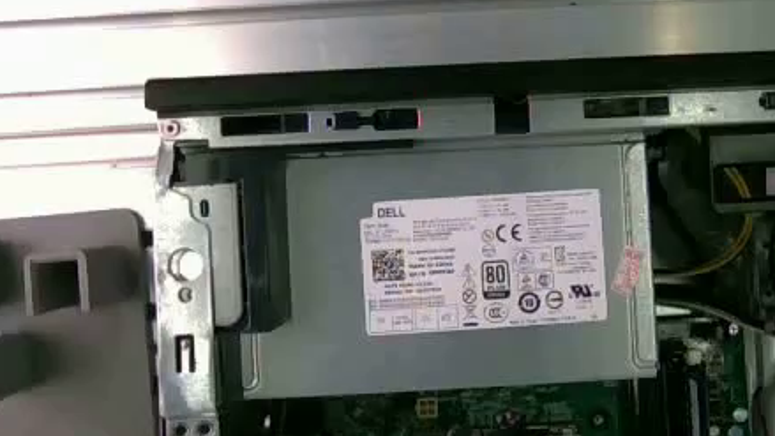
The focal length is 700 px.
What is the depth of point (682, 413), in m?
0.35
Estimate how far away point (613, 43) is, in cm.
38.7
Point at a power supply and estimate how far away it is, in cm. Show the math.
Location: (459, 263)
Edge pixels: (289, 274), (624, 255)
Apparent span = sqrt((624 - 289)**2 + (274 - 255)**2) = 336 px
Actual span ~ 10.8 cm
Depth = focal length * actual span / apparent span = 700 * 10.8 / 336 = 22.5 cm
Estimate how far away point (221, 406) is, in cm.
21.2
